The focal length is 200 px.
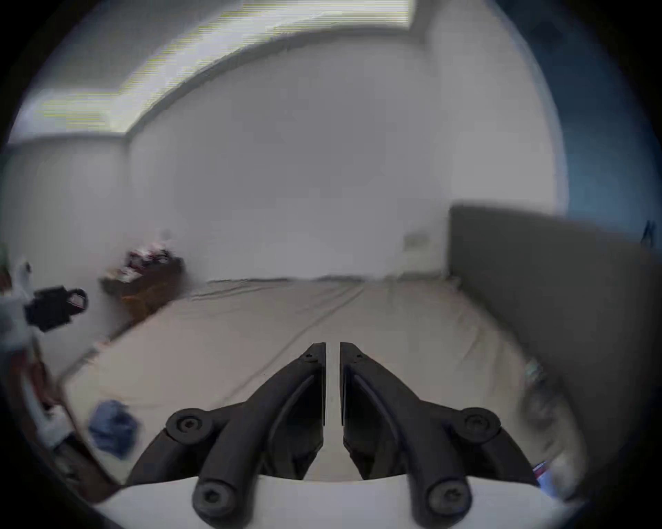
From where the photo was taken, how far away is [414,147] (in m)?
1.069

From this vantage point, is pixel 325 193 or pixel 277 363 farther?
pixel 325 193

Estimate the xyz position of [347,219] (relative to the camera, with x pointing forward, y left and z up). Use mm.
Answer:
(1267, -109, 300)

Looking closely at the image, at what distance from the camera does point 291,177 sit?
121.7 centimetres

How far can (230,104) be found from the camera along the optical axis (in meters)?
1.067

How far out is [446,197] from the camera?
1143mm

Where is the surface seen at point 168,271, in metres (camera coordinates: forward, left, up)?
(1.337, 1.429, -0.054)

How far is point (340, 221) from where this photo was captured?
1275mm

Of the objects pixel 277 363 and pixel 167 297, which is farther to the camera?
pixel 167 297

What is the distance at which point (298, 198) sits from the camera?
1.256 m

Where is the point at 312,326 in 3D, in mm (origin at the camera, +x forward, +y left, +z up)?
(873, 86, -283)

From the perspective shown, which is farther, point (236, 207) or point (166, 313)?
point (236, 207)

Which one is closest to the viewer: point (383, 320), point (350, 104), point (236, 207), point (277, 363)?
point (277, 363)

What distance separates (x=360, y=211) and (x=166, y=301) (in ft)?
6.017

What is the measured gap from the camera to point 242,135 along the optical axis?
114.6 cm

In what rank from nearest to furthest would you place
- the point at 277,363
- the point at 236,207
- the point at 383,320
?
1. the point at 277,363
2. the point at 383,320
3. the point at 236,207

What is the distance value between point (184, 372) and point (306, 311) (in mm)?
660

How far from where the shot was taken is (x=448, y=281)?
3.883 feet

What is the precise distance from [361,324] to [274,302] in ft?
1.778

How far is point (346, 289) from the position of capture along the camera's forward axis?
1.259 m

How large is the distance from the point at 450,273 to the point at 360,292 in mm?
636

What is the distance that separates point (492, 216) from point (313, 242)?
3.548 feet

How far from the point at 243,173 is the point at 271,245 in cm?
57.7
